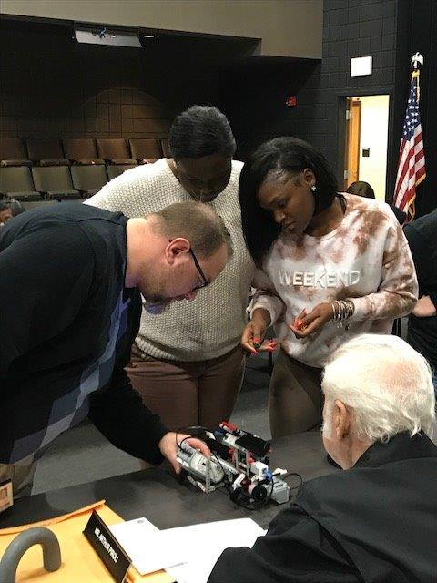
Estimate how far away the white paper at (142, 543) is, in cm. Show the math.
Edge pixels: (131, 520), (163, 569)
Physical size ≈ 11.3 cm
Size in the image = √((163 − 131)² + (569 − 520)²) = 59 px
Focal length ≈ 670 px
Distance = focal length × physical size ÷ size in the image = 670 × 11.3 ÷ 59 = 128.3 cm
